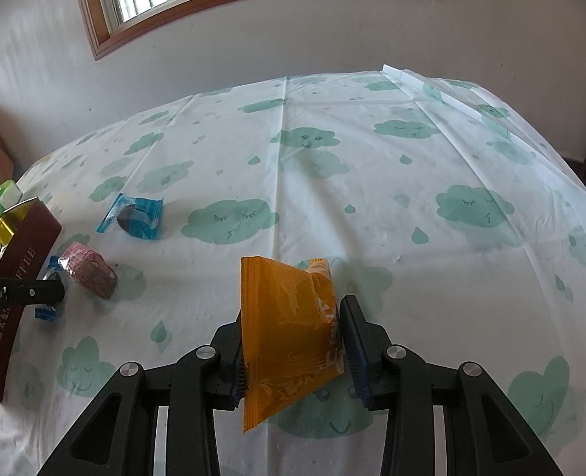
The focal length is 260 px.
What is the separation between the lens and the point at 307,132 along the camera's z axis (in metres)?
0.25

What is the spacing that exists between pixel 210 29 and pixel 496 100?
102.8 cm

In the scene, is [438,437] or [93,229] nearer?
[438,437]

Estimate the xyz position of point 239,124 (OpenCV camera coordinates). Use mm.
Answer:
(-65, -135, 287)

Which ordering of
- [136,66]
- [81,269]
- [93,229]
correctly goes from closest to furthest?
[81,269], [93,229], [136,66]

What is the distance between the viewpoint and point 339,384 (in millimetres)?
105

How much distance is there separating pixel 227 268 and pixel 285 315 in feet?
0.26

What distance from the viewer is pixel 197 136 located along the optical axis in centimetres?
28.6

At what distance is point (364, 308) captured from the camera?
0.13 metres

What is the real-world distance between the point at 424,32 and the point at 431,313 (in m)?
1.14

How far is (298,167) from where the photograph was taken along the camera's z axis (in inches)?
8.35

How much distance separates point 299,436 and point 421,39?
1209 mm

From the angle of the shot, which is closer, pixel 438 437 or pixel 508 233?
pixel 438 437

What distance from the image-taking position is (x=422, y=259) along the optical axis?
0.14 metres

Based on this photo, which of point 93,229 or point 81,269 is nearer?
point 81,269

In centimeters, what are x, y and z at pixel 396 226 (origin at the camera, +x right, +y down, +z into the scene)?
(6.6, -0.7, 15.8)

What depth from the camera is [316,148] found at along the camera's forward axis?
0.23m

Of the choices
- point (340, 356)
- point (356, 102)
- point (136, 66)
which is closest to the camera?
point (340, 356)

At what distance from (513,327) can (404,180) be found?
0.13m

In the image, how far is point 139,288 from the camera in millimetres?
154

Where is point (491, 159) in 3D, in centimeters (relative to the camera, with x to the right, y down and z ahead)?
(19.3, -7.6, 19.3)

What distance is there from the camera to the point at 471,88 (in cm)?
33.1

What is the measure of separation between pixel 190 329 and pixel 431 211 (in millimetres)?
171
